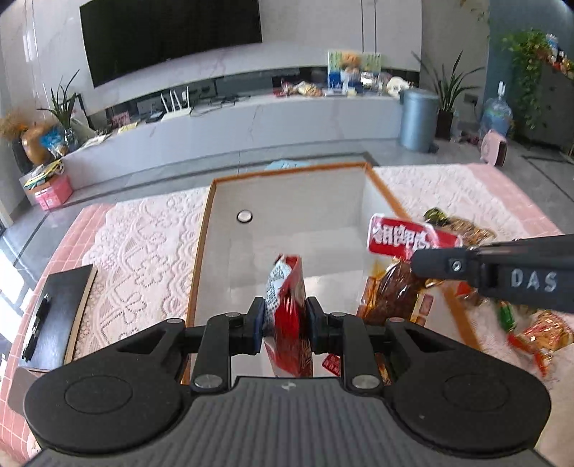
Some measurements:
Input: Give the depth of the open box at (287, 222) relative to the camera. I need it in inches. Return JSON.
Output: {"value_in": 16.2}
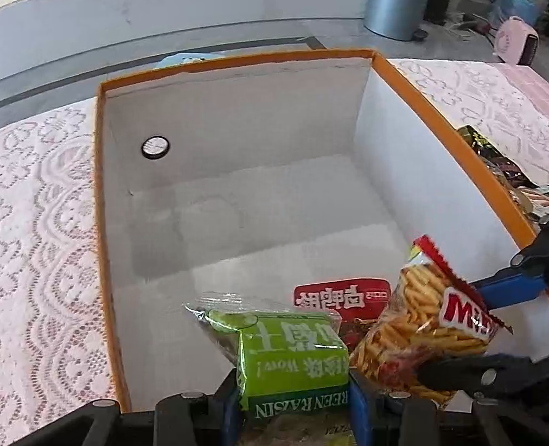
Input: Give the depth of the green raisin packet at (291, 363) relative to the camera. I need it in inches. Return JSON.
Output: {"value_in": 4.9}
